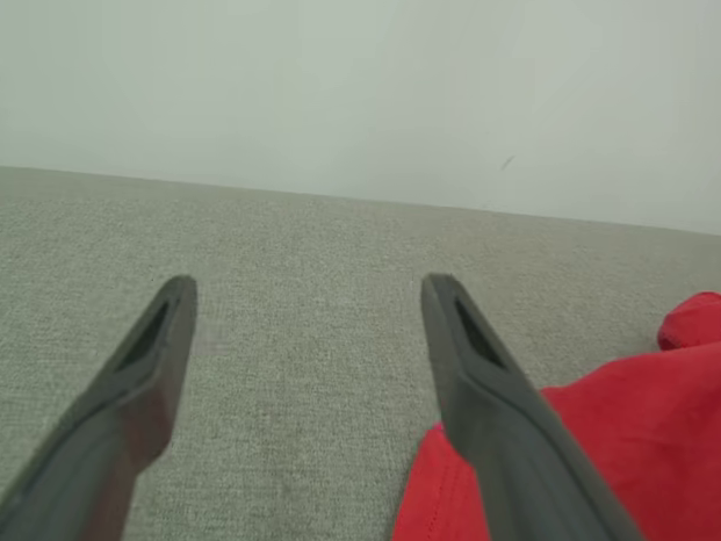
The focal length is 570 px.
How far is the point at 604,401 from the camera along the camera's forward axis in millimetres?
215

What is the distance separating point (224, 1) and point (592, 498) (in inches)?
21.09

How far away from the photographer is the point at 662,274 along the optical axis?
1.339 ft

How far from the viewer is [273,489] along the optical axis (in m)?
0.202

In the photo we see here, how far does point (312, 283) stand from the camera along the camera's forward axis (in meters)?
0.311

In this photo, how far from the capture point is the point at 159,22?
0.499 metres

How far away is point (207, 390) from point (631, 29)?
0.563 metres

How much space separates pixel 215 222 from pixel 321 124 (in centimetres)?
24.6

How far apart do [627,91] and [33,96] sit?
60.2cm

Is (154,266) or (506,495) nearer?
(506,495)

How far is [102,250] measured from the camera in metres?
0.307

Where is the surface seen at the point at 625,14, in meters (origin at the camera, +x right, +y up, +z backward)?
(0.261, 0.254, -0.571)

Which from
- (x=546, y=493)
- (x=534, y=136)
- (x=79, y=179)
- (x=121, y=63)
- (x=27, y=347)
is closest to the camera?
(x=546, y=493)

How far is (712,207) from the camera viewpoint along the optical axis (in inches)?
27.17

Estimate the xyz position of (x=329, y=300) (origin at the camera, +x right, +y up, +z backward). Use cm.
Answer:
(-1.8, -1.6, -29.9)

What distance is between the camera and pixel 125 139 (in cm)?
54.1

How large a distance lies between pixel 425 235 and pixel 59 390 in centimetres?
25.4

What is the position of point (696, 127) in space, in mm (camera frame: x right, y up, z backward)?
(361, 156, -640)

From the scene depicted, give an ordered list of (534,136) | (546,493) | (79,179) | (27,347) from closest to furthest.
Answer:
(546,493)
(27,347)
(79,179)
(534,136)

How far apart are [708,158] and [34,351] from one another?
696 mm

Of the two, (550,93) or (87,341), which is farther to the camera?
(550,93)

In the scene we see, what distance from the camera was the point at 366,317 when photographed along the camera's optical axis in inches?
11.49

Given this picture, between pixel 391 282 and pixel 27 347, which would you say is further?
pixel 391 282
